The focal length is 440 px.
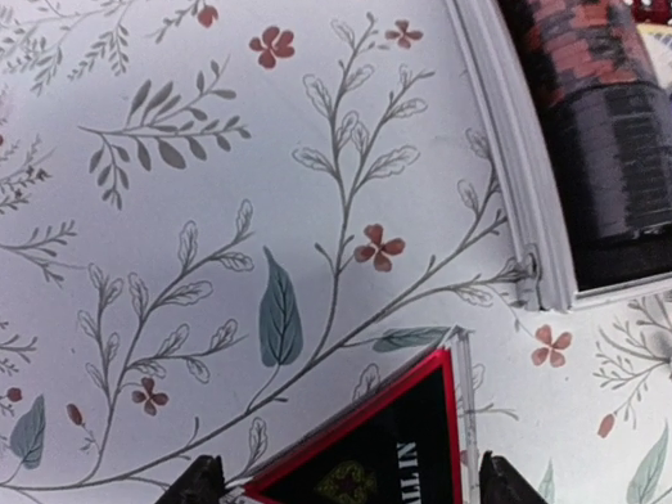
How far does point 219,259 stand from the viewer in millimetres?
131

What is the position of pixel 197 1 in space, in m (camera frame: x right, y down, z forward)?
(-0.054, -0.096, 0.145)

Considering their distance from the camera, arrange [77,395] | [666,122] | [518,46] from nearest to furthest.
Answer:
[666,122], [518,46], [77,395]

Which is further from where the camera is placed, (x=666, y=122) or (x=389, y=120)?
(x=389, y=120)

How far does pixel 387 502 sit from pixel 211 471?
4.0 centimetres

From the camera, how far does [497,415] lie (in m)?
0.121

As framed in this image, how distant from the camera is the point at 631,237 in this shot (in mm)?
92

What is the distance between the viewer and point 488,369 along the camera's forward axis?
0.402 feet

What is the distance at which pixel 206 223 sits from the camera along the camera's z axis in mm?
133

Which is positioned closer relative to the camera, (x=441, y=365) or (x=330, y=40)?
(x=441, y=365)

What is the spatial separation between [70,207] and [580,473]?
0.198 meters

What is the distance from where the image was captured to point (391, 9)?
0.139 m

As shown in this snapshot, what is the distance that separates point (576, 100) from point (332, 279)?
8.4 centimetres

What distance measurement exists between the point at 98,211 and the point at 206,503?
0.103 meters

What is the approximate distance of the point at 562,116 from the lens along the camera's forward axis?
99 mm

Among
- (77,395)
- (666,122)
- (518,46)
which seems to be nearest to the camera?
(666,122)

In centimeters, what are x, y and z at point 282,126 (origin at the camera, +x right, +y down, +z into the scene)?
(-1.7, -4.0, 13.6)

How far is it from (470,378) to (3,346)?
16.8 cm

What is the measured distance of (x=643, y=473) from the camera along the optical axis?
0.373ft

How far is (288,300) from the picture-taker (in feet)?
0.422

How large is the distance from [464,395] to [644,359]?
66mm

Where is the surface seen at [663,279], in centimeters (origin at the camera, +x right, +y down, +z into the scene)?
(8.3, 0.7, 9.0)

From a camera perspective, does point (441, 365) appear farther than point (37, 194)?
No
